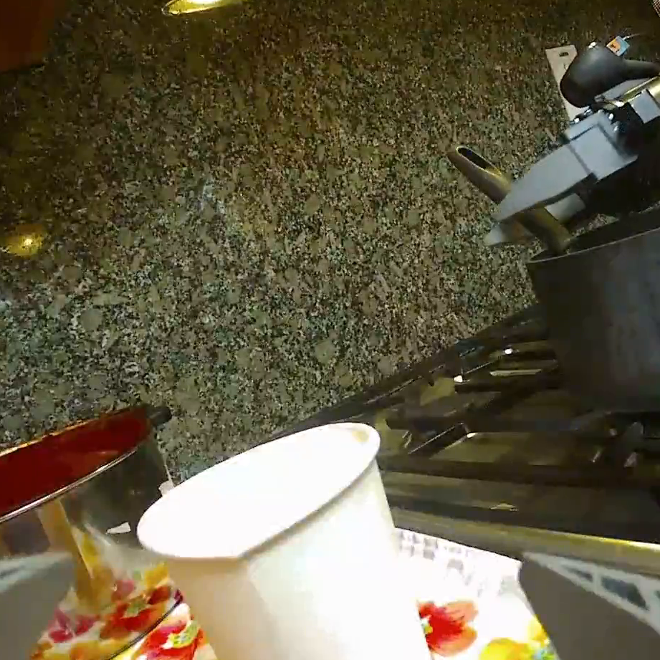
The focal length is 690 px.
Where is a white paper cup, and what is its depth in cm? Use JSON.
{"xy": [278, 543], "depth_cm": 18.3}
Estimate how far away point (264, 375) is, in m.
0.754
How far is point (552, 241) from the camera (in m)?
0.448
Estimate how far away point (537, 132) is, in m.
0.976
